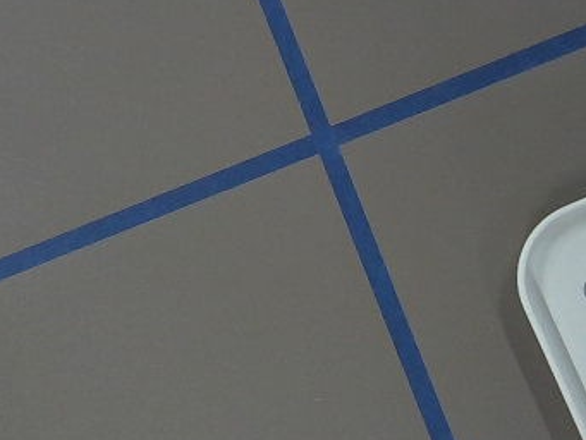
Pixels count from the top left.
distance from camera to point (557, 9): 14 inches
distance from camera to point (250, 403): 15 inches
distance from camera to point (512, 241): 15 inches
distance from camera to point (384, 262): 15 inches
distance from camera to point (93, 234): 15 inches
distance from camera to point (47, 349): 15 inches
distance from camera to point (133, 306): 15 inches
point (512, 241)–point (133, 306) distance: 7 inches
